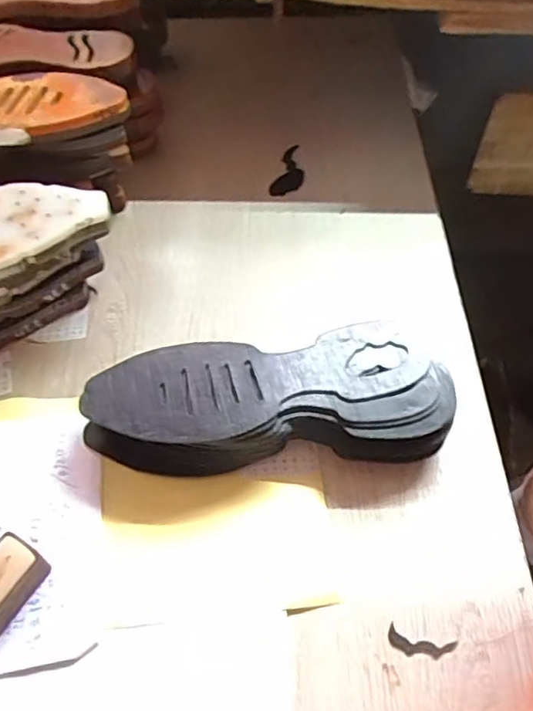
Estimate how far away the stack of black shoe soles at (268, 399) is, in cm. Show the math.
Opposite edges: (79, 413), (454, 385)
Actual size: about 32.3 cm
Size in the image = sqrt((454 - 79)^2 + (413 - 385)^2) = 376 px
Focal length: about 570 px
Distance = focal length * actual size / size in the image = 570 * 32.3 / 376 = 49.0 cm
